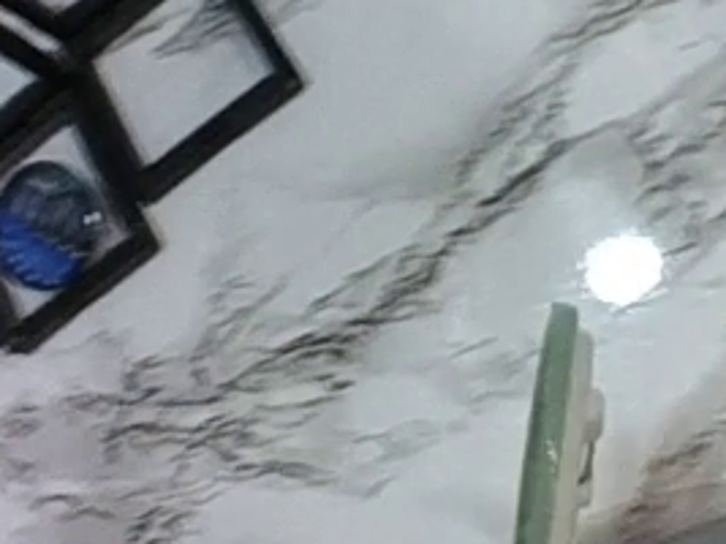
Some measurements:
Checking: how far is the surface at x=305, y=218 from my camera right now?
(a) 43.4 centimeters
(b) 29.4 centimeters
b
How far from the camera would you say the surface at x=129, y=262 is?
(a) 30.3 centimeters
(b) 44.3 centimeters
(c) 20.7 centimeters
a
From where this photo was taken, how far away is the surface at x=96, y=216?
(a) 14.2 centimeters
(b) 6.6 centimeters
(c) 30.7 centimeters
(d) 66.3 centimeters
c
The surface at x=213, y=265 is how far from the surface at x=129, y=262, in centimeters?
2.9 centimeters
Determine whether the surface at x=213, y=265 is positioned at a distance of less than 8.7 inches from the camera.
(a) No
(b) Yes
a
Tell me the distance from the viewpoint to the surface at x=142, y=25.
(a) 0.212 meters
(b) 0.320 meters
b
